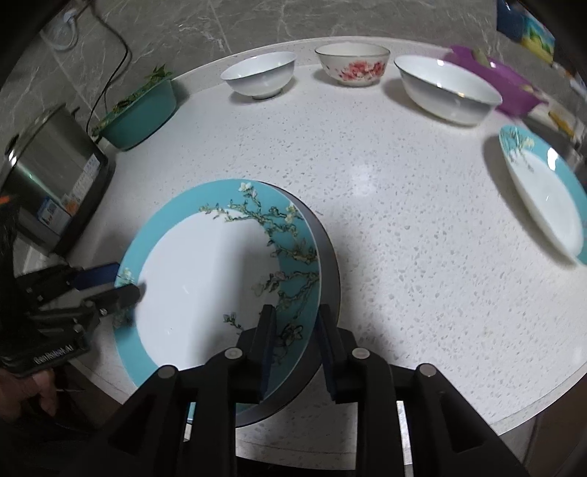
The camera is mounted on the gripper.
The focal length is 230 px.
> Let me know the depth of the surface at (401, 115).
Roughly 8.3 in.
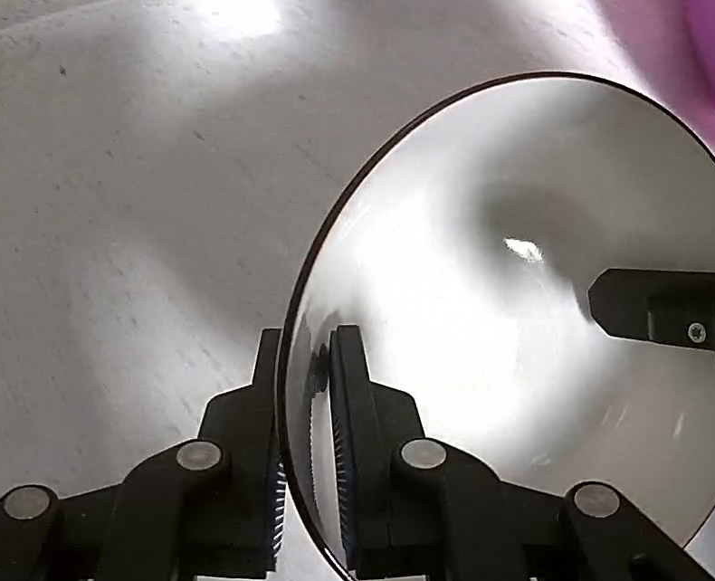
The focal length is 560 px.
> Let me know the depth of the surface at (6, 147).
Roughly 8.1 in.
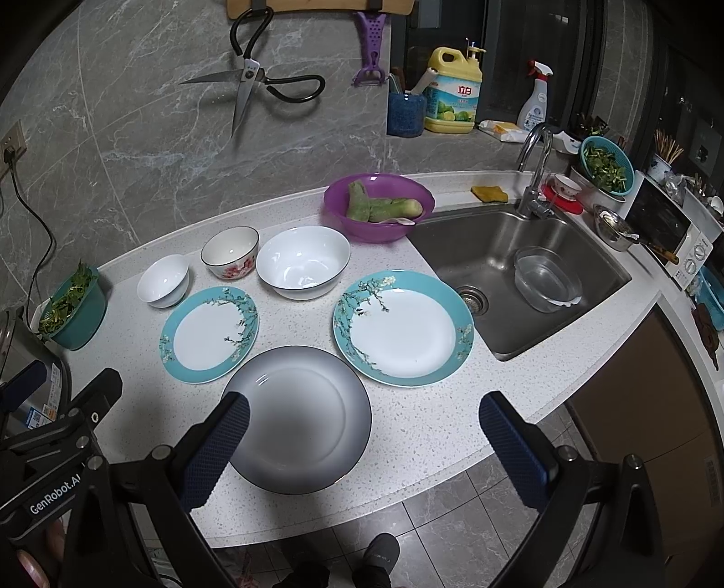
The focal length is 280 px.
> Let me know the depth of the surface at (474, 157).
Roughly 30.0 in.
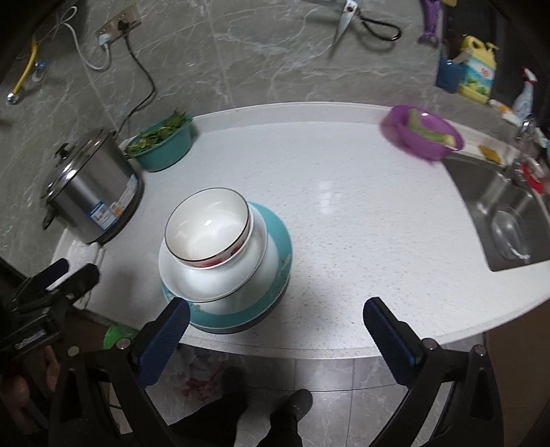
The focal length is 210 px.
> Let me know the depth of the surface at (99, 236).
Roughly 17.2 in.
